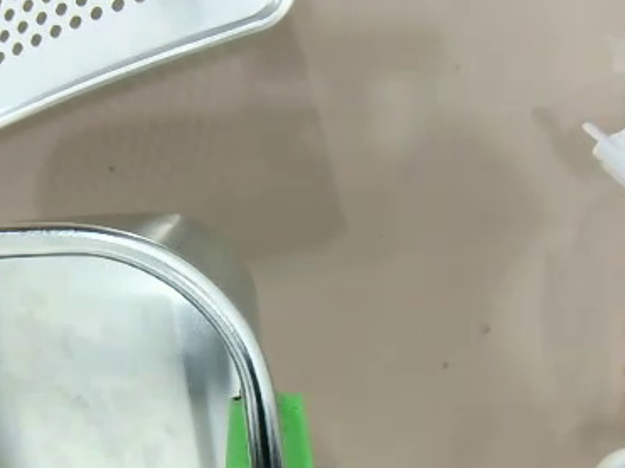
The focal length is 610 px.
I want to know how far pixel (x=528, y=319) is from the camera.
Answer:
11.2 in.
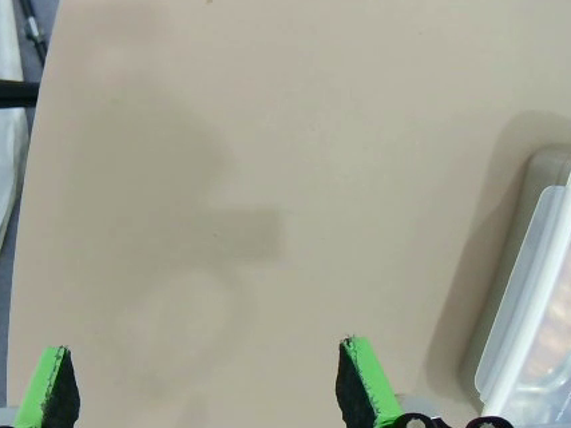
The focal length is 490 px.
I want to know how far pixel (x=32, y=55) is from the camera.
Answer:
41.0 in.
